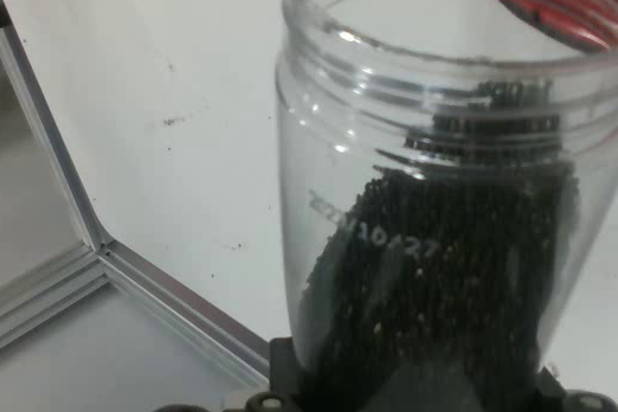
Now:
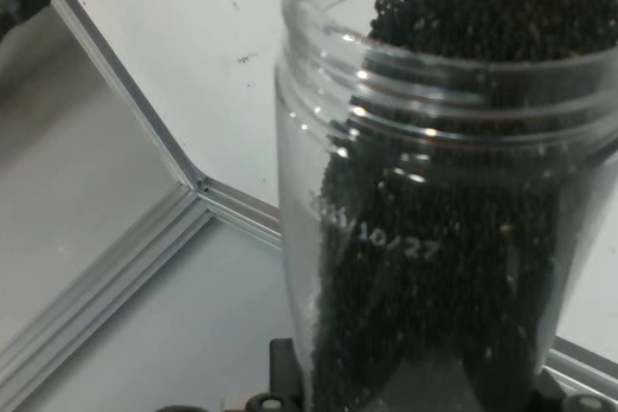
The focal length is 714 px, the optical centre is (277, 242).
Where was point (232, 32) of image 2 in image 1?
[164, 93]
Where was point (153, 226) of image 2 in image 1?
[44, 279]
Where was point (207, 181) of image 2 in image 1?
[111, 244]
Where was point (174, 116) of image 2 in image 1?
[90, 169]
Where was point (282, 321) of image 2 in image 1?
[156, 398]
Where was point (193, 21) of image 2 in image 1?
[128, 77]
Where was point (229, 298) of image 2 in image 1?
[106, 366]
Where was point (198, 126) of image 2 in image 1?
[112, 182]
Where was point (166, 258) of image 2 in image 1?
[50, 315]
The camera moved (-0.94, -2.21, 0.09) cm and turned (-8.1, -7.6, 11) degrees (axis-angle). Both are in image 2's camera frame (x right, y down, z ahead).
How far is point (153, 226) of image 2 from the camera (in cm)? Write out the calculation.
Same point in image 1: (44, 279)
Lens distortion: small
With the camera's turn undone = (44, 279) rotated by (8.1, 7.6, -11) degrees = (146, 212)
Disparity in y = 212 - 226 = -14 px
Pixels from centre = 212 - 242 = -30 px
Depth = (focal length · move down - pixels from centre · move ahead) / disparity = (714 · (-2.21) - (-30) · 0.09) / (-14) = (-1577.94 - (-2.7)) / (-14) = -1575.24 / (-14) = 112.5 cm
